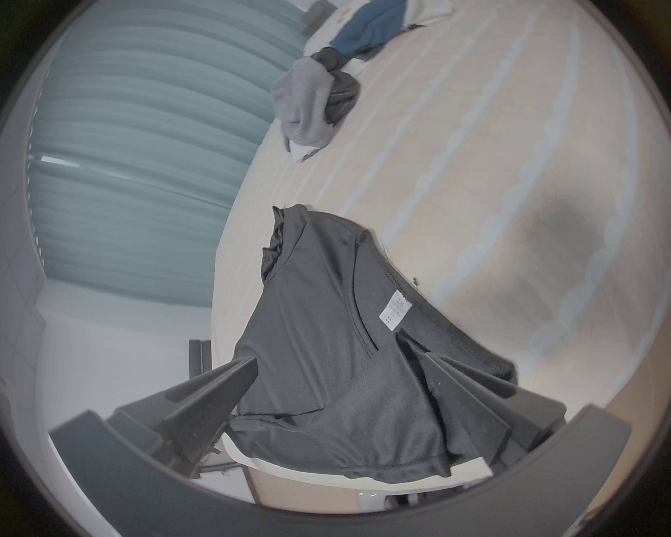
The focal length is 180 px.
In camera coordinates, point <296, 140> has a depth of 29.3 centimeters.
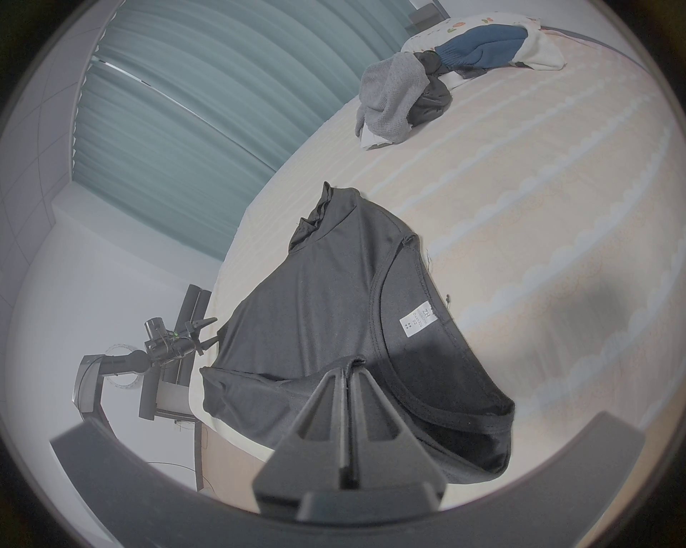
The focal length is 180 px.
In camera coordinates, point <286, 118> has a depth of 110.1 centimeters.
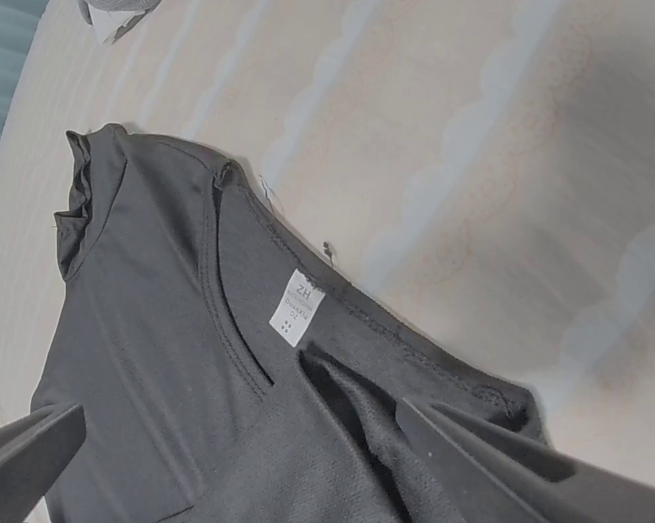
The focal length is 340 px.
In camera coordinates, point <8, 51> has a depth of 80.2 centimeters.
